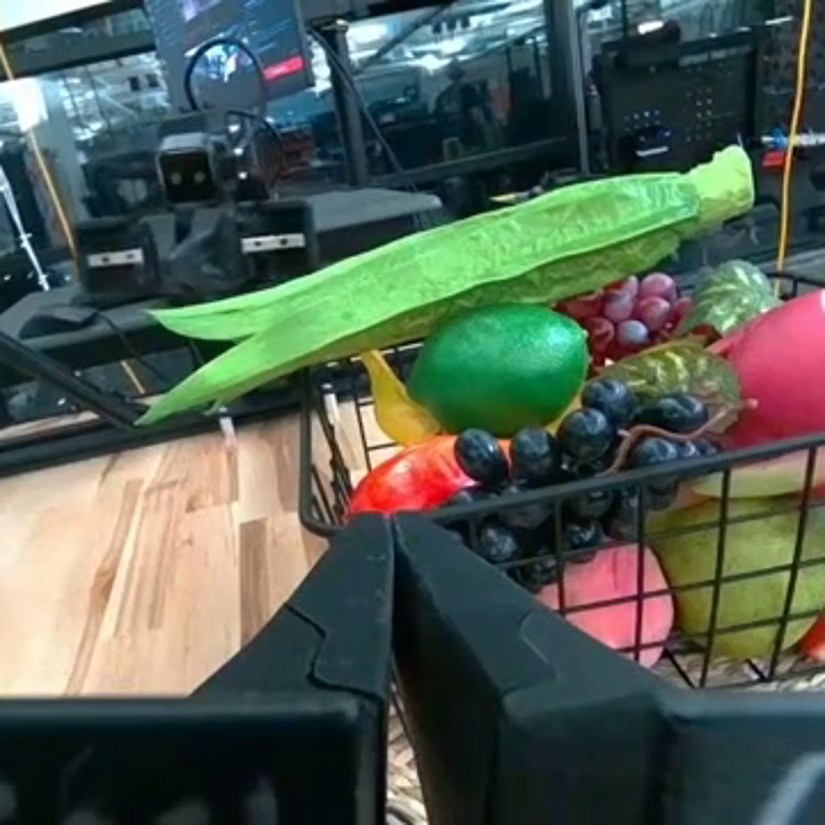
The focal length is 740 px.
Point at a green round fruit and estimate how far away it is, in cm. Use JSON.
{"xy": [498, 376], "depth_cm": 33.7}
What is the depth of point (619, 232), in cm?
34.1
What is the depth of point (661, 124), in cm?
216.1
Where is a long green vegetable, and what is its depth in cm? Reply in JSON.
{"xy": [532, 253], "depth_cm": 34.7}
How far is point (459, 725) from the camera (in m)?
0.069
